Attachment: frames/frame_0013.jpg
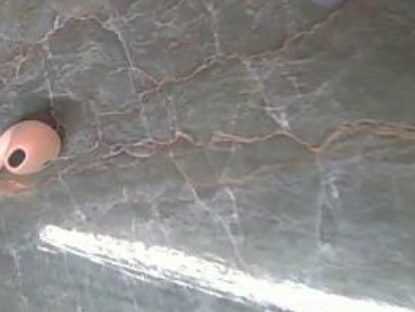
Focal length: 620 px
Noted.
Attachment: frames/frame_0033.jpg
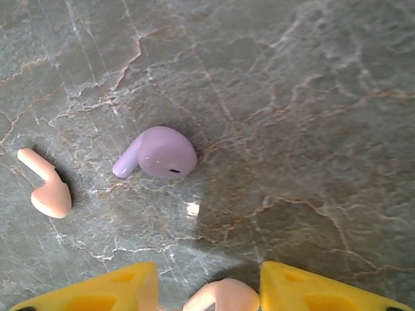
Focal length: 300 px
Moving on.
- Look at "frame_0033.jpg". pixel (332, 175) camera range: 7.4cm
